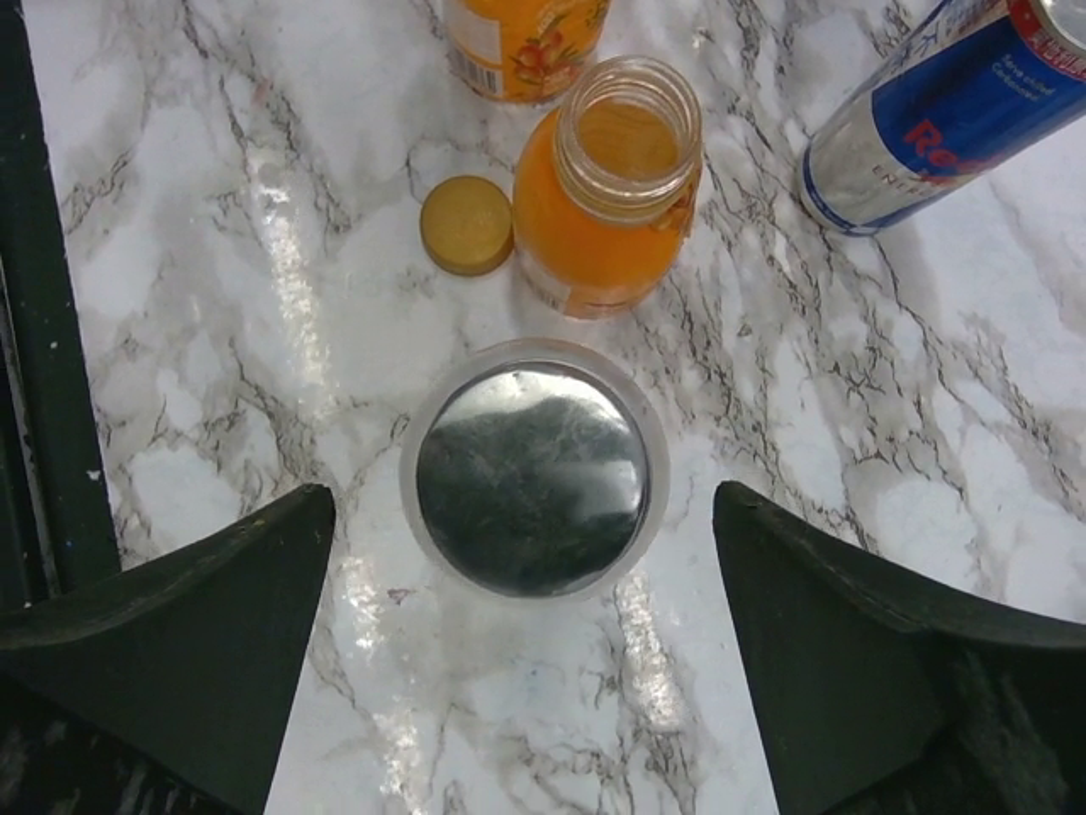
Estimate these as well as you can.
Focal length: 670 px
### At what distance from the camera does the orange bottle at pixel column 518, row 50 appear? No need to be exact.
about 0.25 meters

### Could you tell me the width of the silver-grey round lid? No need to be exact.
about 0.05 meters

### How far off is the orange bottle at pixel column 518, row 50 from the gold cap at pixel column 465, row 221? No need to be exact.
about 0.07 meters

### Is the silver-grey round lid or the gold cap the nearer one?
the silver-grey round lid

